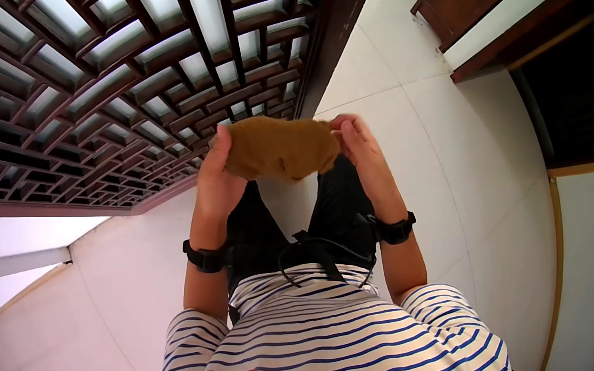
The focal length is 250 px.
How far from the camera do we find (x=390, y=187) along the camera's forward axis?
1.014 ft

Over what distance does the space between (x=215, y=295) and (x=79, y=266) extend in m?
0.919

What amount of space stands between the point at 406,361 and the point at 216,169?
0.909 ft

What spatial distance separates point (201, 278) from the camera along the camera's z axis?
310 mm

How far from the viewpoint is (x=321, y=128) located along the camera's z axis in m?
0.280

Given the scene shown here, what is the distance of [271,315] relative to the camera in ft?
1.007

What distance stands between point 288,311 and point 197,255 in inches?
5.89

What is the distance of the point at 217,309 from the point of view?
1.071ft

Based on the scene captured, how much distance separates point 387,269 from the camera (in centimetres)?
37.5

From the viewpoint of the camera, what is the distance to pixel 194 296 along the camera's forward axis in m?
0.311

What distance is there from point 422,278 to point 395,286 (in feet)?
0.163

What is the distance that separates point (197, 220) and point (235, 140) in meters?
0.111

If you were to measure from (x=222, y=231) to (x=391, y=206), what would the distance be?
0.228m

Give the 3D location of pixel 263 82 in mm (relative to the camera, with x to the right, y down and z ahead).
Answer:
(-52, -171, 377)

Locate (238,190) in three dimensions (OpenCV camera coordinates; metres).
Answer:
(-0.076, 0.006, 0.311)

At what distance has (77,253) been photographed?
0.717 metres

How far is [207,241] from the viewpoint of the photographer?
296mm

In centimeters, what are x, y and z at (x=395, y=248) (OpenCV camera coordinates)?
(15.4, 9.5, 35.3)
